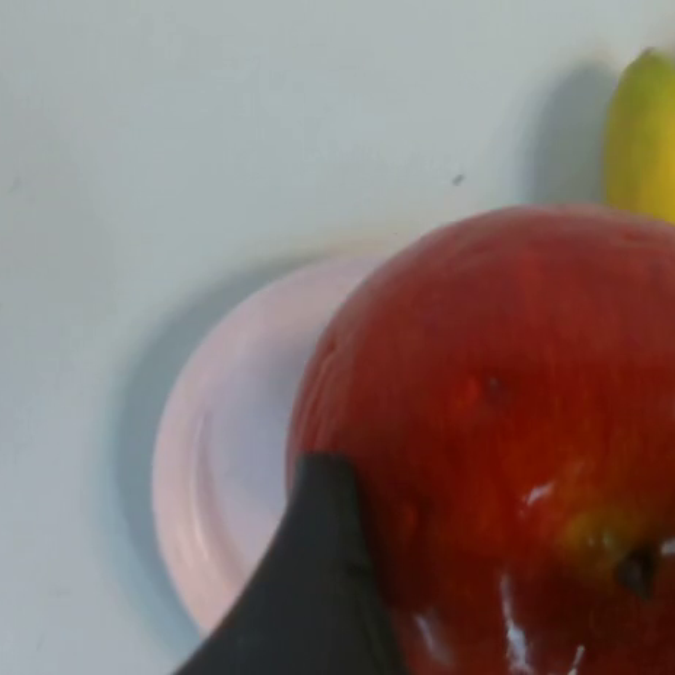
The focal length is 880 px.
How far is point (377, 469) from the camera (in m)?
0.099
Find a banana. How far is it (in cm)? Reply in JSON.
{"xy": [665, 173], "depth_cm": 29.1}
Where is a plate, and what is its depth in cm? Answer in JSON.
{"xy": [218, 492], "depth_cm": 35.7}
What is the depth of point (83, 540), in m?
0.372
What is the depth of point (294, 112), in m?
0.354
